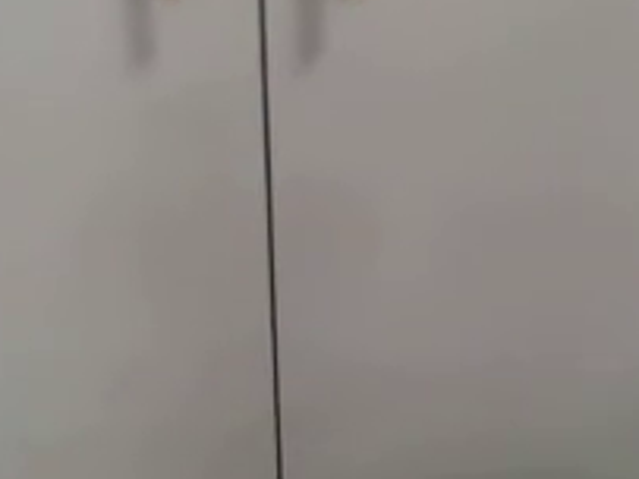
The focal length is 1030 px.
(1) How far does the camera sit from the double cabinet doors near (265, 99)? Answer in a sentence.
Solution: It's roughly 0.530 m from the lens.
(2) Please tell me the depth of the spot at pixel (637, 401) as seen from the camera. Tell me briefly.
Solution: Approximately 0.658 m.
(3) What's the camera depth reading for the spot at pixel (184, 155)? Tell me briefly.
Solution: Roughly 0.545 m from the viewpoint.
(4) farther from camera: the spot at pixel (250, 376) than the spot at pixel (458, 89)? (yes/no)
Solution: Yes.
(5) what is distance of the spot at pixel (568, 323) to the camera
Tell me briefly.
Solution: Roughly 0.619 m from the viewpoint.
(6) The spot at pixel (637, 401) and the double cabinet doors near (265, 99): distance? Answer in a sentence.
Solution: It comes to 0.319 m.
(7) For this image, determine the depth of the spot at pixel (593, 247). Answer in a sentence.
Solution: It's roughly 0.588 m from the lens.
